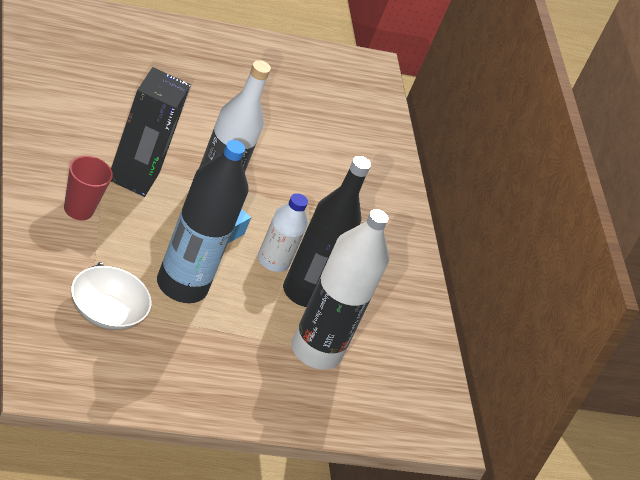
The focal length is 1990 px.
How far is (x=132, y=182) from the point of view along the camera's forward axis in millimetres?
3370

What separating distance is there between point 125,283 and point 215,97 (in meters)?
0.56

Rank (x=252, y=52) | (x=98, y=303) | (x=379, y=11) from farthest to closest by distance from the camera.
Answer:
1. (x=379, y=11)
2. (x=252, y=52)
3. (x=98, y=303)

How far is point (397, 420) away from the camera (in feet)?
10.49

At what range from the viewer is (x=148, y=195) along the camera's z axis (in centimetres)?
338.9

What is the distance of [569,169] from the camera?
3.20 meters

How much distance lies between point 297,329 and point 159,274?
24.2 cm

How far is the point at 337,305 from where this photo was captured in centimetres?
312.6

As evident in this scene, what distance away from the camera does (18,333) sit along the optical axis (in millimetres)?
3075

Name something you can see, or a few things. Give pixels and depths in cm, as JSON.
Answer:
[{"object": "box", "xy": [149, 131], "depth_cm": 329.3}, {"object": "bottle", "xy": [204, 226], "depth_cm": 311.8}]

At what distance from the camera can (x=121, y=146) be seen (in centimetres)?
333.0

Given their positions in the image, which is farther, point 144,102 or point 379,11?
point 379,11

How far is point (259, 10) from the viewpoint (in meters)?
5.19

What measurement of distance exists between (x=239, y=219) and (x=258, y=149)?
0.816 ft

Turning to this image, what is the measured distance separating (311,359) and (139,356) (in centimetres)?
28.5

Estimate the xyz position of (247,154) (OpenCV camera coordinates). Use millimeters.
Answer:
(-122, -143, 3333)

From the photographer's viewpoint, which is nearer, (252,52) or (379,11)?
(252,52)

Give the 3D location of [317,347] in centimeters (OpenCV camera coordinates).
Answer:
(-0.4, 17.3, 319.2)
